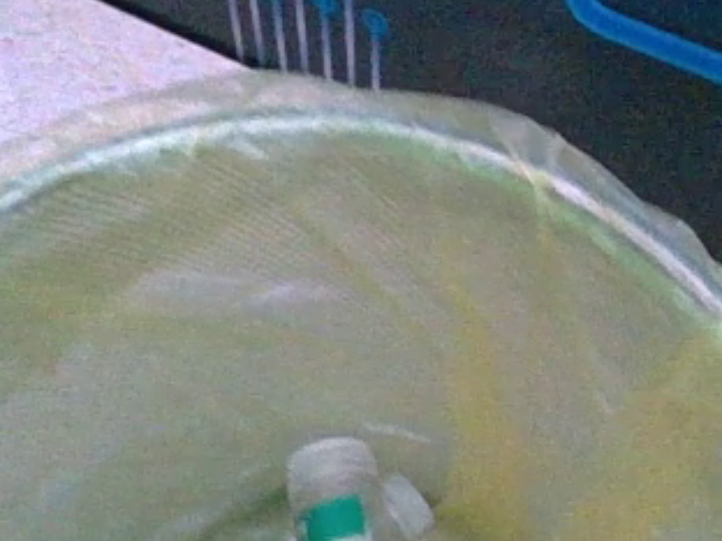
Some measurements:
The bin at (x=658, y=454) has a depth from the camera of 256 millimeters.
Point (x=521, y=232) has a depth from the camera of 249 millimeters.
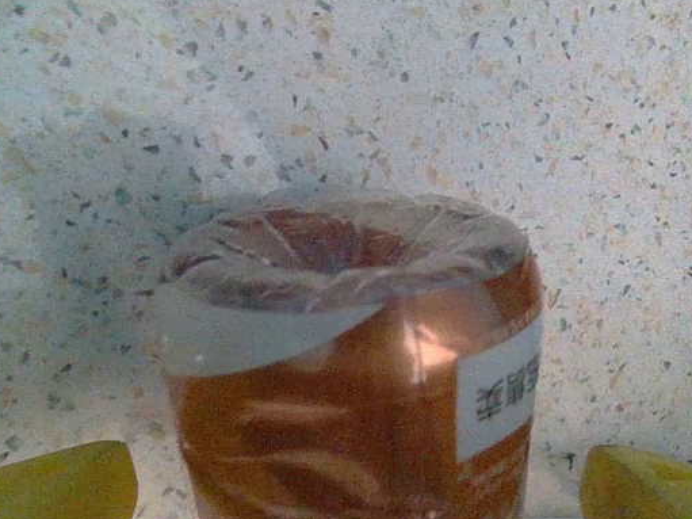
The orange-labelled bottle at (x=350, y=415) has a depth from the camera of 66 millimeters.
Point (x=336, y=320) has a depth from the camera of 65 millimeters.
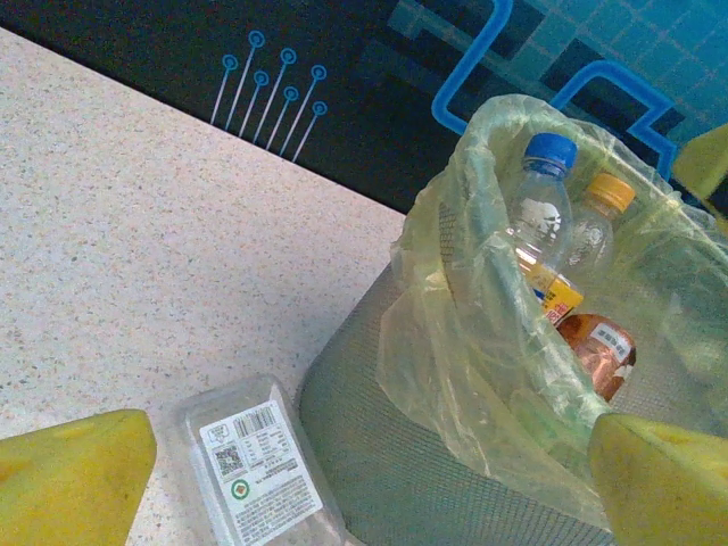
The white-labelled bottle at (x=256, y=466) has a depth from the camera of 305 millimeters.
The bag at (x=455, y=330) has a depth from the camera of 181 millimeters.
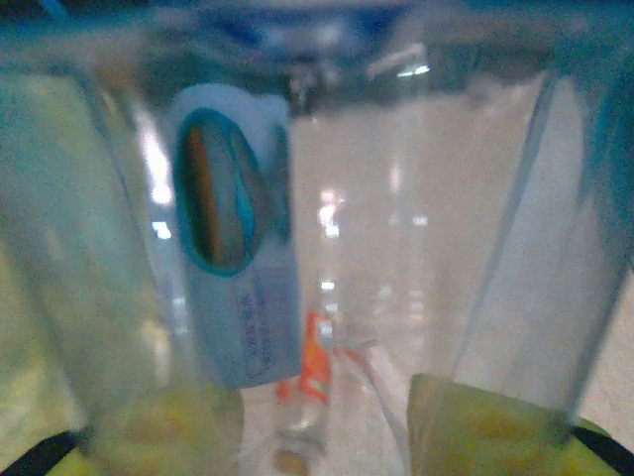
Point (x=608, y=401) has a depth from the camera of 378 millimeters.
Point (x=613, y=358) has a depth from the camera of 392 millimeters.
